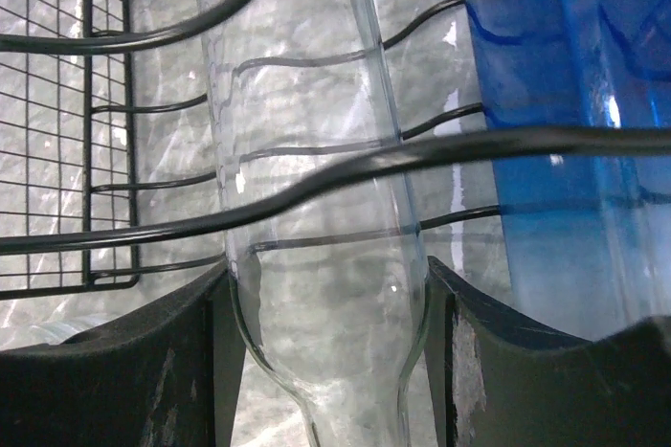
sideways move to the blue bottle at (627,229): Right: 0.10 m.
